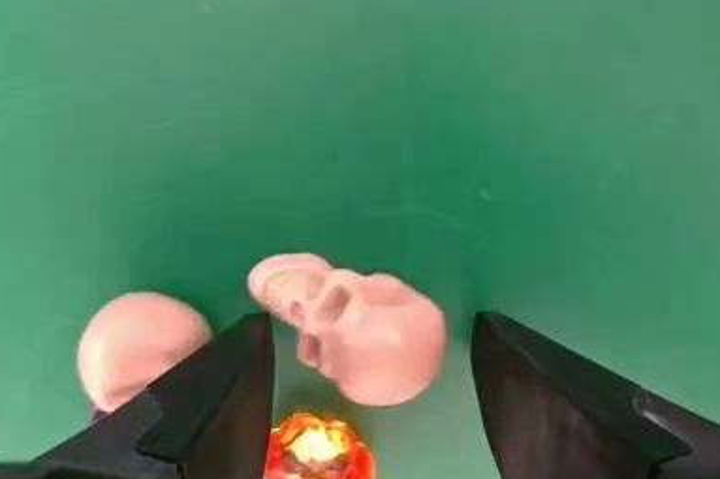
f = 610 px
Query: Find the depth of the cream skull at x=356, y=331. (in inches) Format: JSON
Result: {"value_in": 3.7}
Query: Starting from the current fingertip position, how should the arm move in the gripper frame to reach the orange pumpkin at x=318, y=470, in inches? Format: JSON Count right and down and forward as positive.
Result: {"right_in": -0.4, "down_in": 0.8, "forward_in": -0.4}
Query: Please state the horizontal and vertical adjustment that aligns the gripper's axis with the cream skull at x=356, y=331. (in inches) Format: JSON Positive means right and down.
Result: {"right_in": -0.2, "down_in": -0.4}
